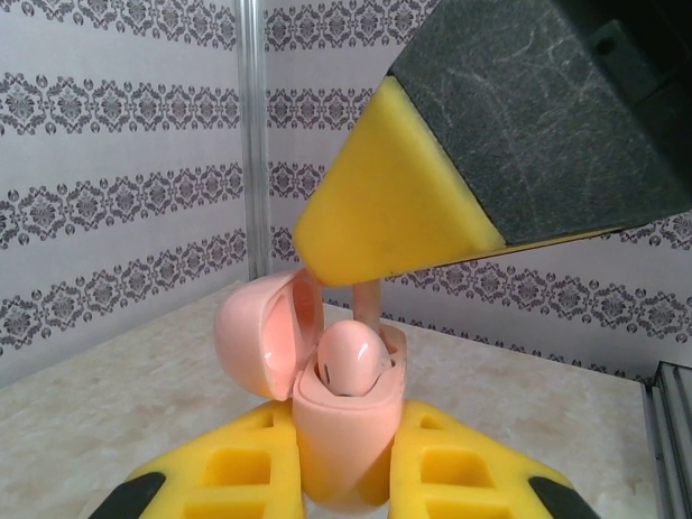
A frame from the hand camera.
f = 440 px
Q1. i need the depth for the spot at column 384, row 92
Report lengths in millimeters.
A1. 72

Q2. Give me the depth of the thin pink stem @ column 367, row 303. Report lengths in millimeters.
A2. 95

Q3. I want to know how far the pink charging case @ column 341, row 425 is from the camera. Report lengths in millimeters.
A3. 72

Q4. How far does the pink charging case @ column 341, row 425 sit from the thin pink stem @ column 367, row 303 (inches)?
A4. 1.2

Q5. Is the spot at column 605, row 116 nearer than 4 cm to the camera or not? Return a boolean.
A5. False

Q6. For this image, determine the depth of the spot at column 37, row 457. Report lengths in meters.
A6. 0.433

